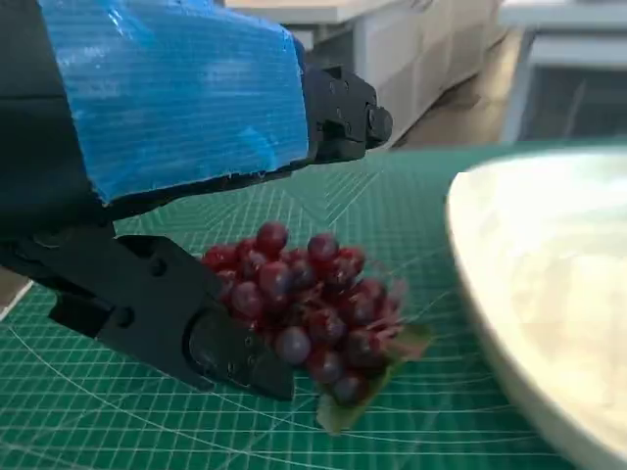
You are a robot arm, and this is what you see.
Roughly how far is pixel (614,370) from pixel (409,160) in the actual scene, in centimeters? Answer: 26.6 centimeters.
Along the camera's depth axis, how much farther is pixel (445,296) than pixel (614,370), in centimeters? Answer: 5.1 centimeters.
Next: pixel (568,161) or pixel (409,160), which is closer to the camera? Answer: Pixel (568,161).
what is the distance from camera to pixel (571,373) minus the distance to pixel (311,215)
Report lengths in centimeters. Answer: -14.0 centimeters.
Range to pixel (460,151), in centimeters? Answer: 41.4 centimeters.
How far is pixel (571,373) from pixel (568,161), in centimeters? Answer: 16.8 centimeters.
